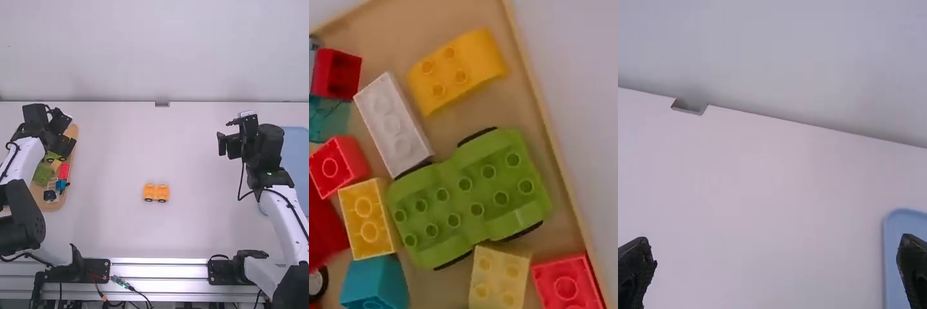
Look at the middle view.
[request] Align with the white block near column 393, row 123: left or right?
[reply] Left, judging by the image.
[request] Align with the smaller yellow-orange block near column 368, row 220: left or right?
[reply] Left, judging by the image.
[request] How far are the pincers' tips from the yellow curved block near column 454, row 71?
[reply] 14.5 cm.
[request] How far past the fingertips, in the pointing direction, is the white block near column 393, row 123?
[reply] 15.2 cm more.
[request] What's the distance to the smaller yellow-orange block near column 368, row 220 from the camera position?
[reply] The smaller yellow-orange block near column 368, row 220 sits about 24.2 cm away.
